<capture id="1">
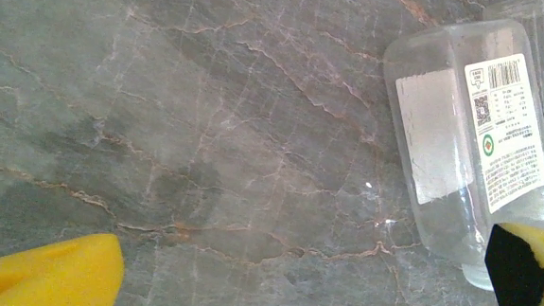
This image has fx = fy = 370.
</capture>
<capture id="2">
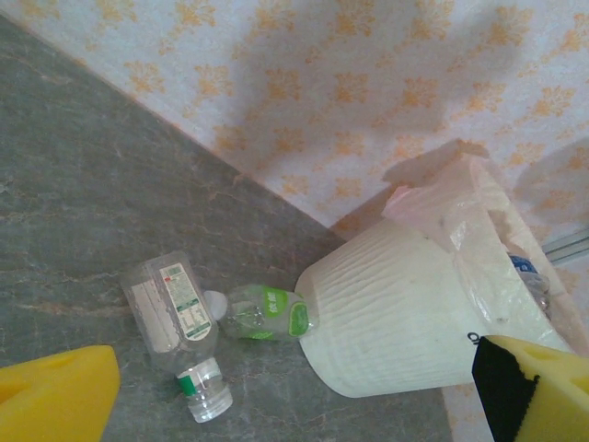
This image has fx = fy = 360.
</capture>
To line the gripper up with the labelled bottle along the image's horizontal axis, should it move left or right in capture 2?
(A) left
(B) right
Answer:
A
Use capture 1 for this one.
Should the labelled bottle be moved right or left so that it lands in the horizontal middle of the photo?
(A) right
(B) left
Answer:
B
